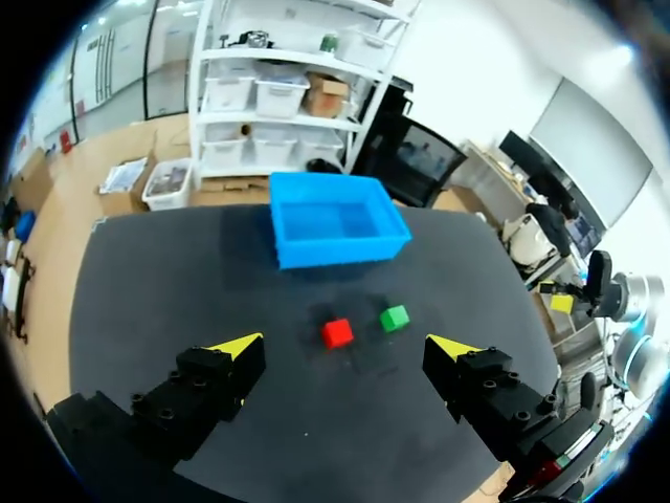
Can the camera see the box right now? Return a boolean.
true
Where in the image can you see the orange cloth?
There isn't an orange cloth in this view.
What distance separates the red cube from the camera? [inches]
11.0 inches
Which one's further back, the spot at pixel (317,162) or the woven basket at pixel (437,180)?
I don't see a woven basket.
